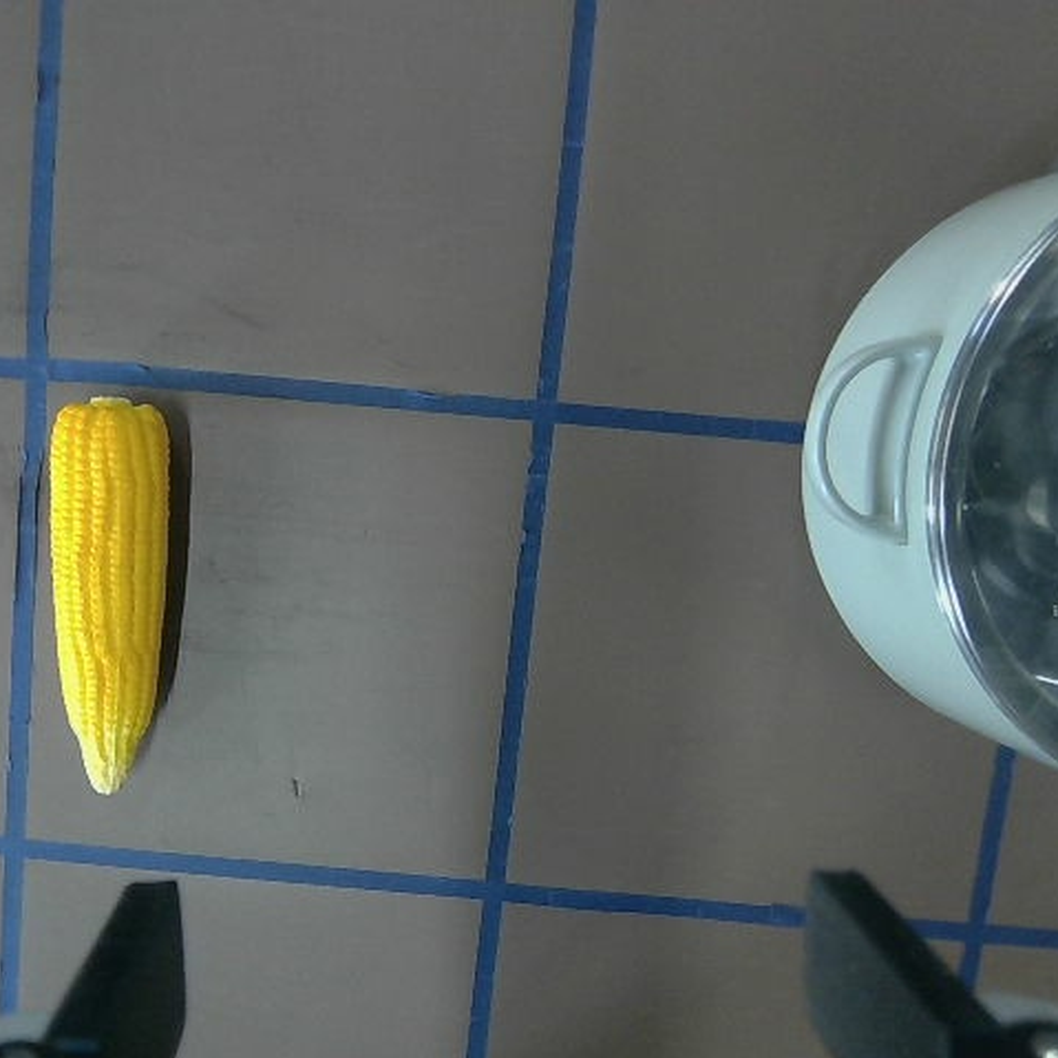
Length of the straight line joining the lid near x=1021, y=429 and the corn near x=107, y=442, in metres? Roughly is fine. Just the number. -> 0.39
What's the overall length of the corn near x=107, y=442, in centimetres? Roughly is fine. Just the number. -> 18
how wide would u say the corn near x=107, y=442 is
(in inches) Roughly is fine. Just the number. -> 2
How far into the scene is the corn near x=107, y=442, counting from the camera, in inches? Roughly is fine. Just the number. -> 17
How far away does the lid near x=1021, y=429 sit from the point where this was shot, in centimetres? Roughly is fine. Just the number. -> 43
